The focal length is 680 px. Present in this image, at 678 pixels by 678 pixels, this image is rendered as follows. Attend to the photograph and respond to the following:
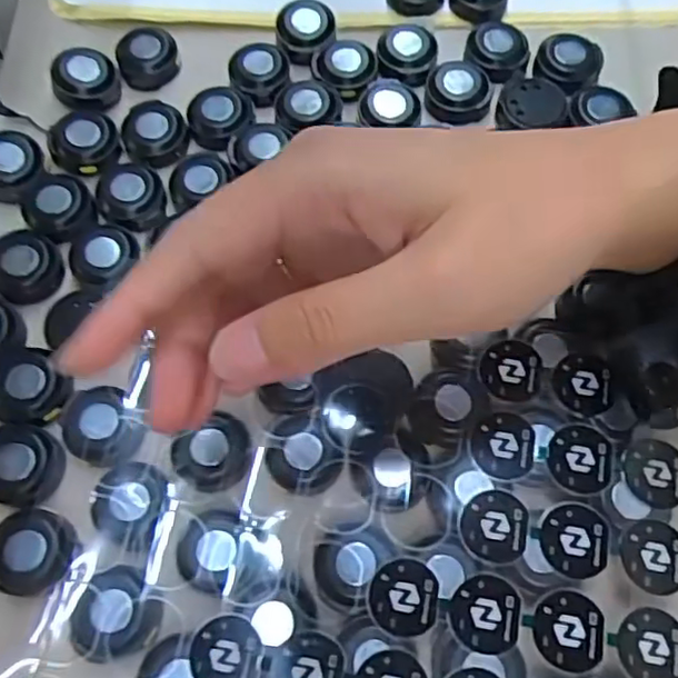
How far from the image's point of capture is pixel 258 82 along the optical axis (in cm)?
31.7

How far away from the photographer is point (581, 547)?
0.768ft

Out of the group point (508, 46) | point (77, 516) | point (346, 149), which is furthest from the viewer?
point (508, 46)

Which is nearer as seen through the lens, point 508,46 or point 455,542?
point 455,542

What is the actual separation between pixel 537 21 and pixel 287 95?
13.1 centimetres

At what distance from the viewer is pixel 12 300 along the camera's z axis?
0.923 ft

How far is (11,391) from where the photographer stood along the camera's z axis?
25.8 cm

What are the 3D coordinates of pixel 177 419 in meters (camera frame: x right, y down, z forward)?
(-0.045, 0.023, 0.191)

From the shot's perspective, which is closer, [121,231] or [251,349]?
[251,349]

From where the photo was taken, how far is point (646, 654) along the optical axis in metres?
0.221

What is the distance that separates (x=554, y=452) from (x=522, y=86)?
17.0cm

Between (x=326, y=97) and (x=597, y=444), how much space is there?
0.625ft

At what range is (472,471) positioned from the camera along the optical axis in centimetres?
24.6

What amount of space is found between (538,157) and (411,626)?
0.154 m

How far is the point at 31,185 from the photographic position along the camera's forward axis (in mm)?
295

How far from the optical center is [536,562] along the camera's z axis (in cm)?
23.3

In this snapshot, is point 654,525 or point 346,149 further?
point 654,525

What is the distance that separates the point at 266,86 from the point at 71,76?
0.088m

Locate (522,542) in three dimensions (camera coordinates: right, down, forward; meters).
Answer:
(0.063, 0.070, 0.235)

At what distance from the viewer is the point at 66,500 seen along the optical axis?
263 mm

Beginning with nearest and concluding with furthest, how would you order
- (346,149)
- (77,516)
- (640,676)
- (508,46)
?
1. (346,149)
2. (640,676)
3. (77,516)
4. (508,46)

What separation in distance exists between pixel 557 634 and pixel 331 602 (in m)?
0.075

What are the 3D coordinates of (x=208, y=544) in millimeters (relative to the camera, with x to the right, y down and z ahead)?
(-46, 72, 238)
